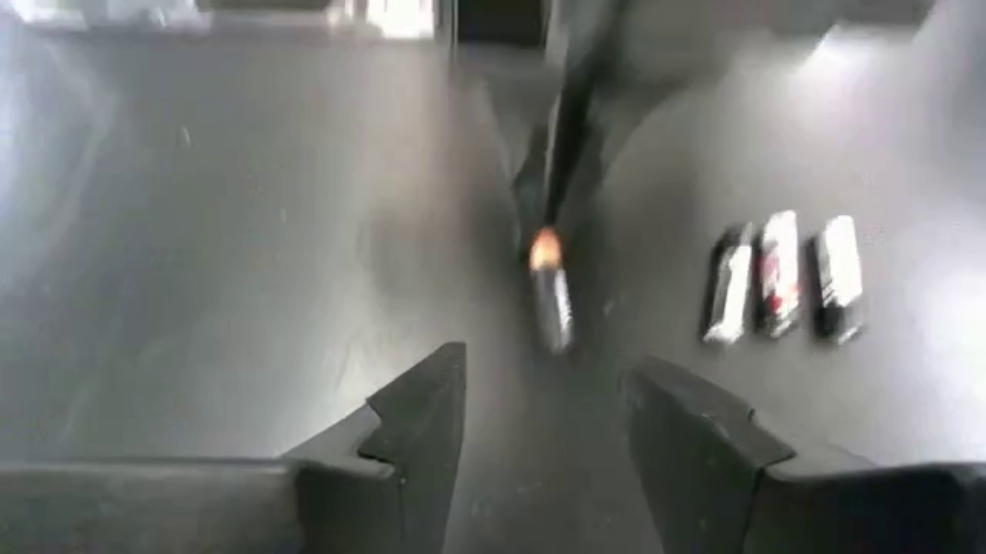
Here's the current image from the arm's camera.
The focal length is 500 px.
Q: Give the lateral move that would center the gripper on the Duracell at (550, 308). (in mm) No need to be exact. Return JSON. Positive means right.
A: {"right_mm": 9}
Q: Looking down the gripper's axis, how far ahead of the tips is the Duracell at (550, 308)? (in mm) No need to be exact. Return JSON.
A: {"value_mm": 74}
